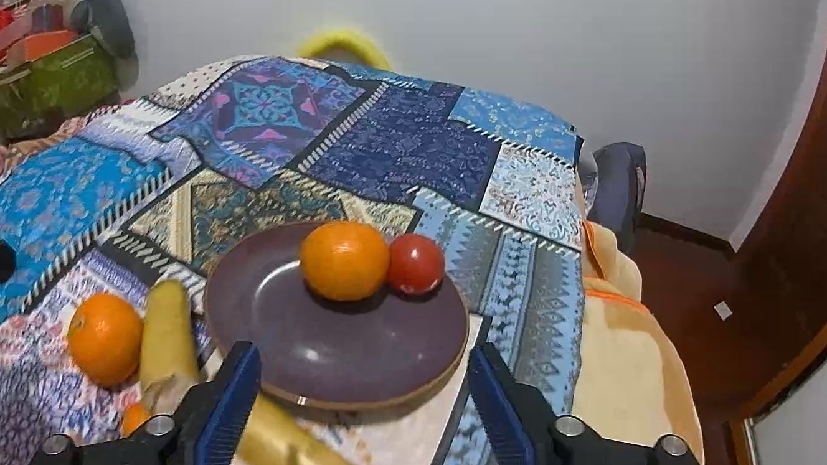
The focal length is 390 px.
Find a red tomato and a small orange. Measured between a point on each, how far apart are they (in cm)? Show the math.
Red tomato: at (416, 271), depth ≈ 28.7 cm
Small orange: at (343, 257), depth ≈ 26.4 cm
Offset in the image plane ≈ 5.5 cm
Depth offset = 28.7 - 26.4 = 2.3 cm
Distance = √(offset in the image plane² + depth offset²) = √(5.5² + 2.3²) = 6.0 cm
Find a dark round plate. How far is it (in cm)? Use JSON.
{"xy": [374, 353], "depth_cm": 25.8}
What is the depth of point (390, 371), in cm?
24.1
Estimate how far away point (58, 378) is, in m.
0.205
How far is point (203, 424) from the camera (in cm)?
7.2
